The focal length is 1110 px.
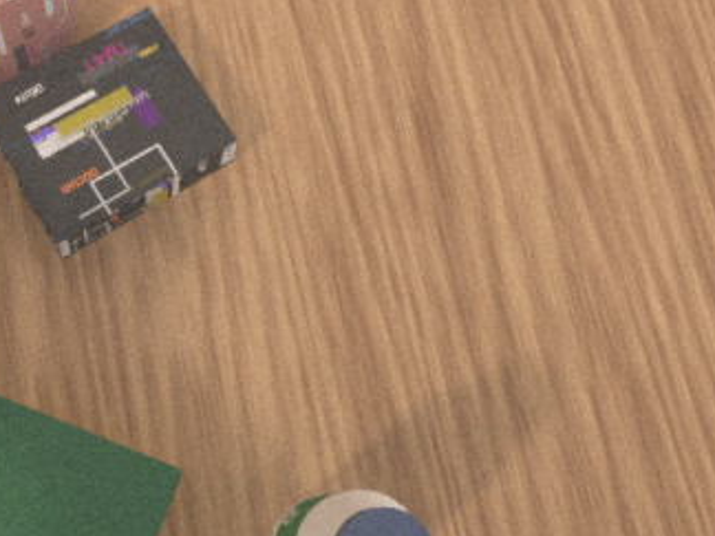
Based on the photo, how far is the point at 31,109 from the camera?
0.452m

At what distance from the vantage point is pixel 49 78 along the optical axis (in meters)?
0.456

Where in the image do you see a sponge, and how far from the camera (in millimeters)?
(40,501), 420 millimeters

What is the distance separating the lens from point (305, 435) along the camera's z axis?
47.2 centimetres

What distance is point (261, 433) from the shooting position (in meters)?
0.469

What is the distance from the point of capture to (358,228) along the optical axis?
497 mm

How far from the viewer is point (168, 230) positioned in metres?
0.481

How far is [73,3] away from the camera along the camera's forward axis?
46.8 centimetres
